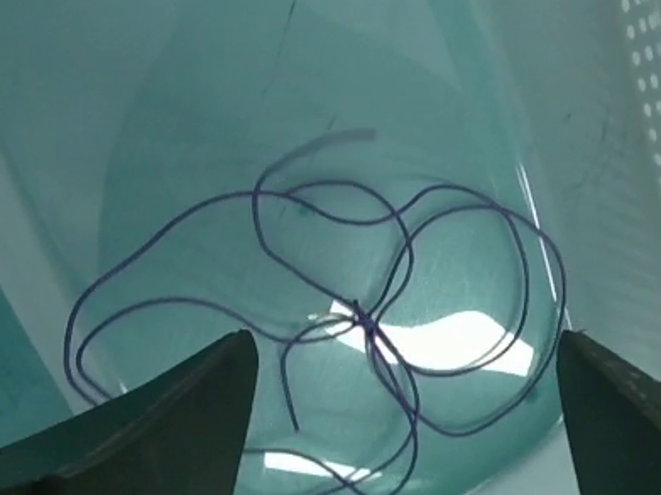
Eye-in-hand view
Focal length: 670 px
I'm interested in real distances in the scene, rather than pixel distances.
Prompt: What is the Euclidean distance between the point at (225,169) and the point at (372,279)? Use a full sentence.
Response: The distance separating the point at (225,169) and the point at (372,279) is roughly 7.4 cm.

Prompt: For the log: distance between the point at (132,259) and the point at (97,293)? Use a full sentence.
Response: The straight-line distance between the point at (132,259) and the point at (97,293) is 1.8 cm.

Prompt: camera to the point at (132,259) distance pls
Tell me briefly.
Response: The scene depth at the point at (132,259) is 26.3 cm.

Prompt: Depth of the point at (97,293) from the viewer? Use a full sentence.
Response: The distance between the lens and the point at (97,293) is 26.2 cm.

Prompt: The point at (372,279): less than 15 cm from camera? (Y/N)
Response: N

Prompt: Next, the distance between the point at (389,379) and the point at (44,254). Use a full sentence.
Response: The 3D distance between the point at (389,379) and the point at (44,254) comes to 14.4 cm.

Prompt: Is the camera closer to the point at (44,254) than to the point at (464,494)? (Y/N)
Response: Y

